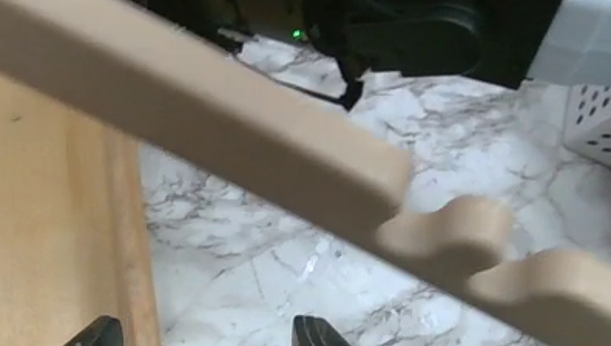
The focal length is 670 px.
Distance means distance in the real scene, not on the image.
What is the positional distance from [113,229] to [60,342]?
0.078m

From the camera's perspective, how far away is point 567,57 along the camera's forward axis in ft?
0.908

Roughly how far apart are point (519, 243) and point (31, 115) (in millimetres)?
378

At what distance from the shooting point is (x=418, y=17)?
265mm

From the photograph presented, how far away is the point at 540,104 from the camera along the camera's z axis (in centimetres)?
60.0

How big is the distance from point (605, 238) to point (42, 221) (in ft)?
1.463

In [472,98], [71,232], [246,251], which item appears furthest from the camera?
[472,98]

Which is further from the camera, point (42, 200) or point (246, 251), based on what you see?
point (246, 251)

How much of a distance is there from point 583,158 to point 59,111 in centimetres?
43.1

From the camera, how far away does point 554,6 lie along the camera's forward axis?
258mm

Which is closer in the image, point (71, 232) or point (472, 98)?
point (71, 232)

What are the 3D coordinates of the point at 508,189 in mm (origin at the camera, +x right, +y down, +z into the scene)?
(162, 15, 557)

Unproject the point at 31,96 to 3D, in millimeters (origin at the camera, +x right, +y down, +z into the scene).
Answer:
(-185, -51, 442)

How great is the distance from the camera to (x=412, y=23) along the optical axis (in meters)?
0.267

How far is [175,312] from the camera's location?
16.83 inches

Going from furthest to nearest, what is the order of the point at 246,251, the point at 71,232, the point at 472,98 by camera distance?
the point at 472,98
the point at 246,251
the point at 71,232

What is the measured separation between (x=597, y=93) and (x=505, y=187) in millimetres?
105

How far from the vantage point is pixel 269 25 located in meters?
0.314

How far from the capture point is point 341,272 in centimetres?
47.9

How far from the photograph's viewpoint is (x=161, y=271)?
434mm

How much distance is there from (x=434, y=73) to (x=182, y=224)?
9.02 inches

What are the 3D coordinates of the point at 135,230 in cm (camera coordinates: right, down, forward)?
(-10.5, 3.6, 40.2)
